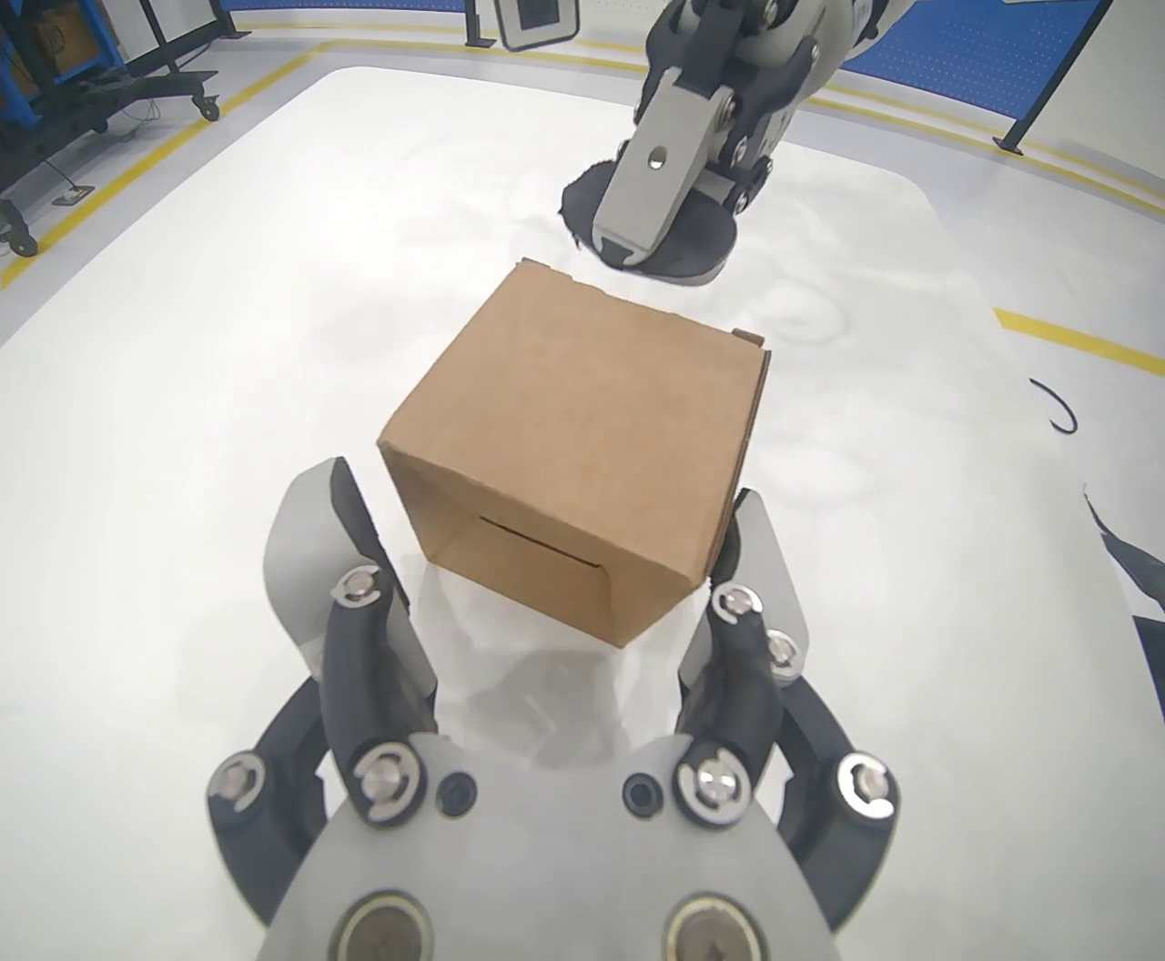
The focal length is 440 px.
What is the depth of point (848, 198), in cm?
35.7
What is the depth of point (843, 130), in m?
1.997
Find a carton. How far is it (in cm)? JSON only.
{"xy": [584, 418], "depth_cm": 10.6}
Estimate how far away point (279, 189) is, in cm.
28.9
